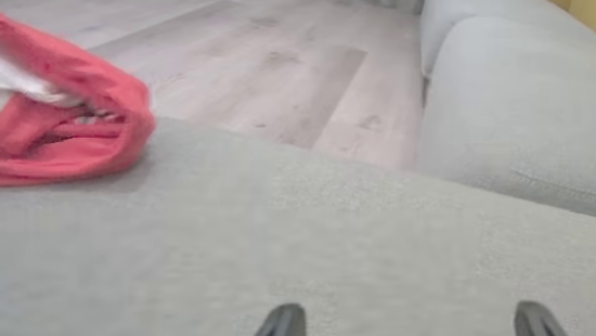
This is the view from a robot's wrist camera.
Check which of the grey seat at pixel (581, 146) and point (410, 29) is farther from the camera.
Point (410, 29).
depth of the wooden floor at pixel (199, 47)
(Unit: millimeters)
1990 mm.
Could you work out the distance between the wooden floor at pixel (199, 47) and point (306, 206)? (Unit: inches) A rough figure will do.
69 in.
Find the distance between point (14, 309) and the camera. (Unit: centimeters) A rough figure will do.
23 cm.
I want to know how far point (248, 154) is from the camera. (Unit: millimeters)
397 mm.
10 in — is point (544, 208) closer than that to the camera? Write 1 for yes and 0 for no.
0
